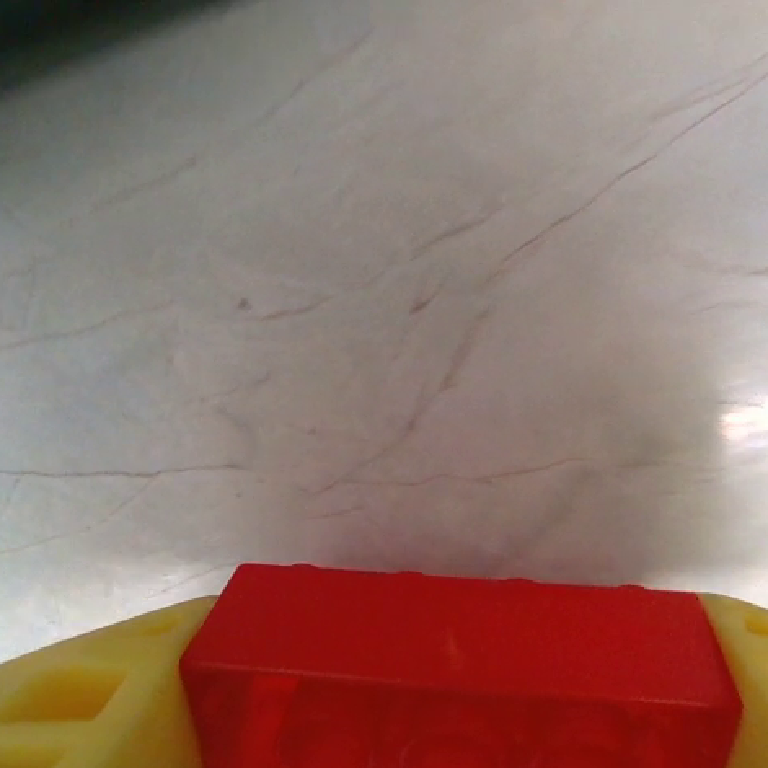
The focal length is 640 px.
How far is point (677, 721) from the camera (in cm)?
7.1
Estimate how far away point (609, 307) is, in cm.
9.0
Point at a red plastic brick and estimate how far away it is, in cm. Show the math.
Pixel: (325, 675)
Edges: (183, 674), (728, 674)
Size in pixels = 728 - 183 = 545 px
Real size ~ 6.4 cm
Depth = focal length * real size / size in pixels = 640 * 6.4 / 545 = 7.5 cm
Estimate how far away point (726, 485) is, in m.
0.099
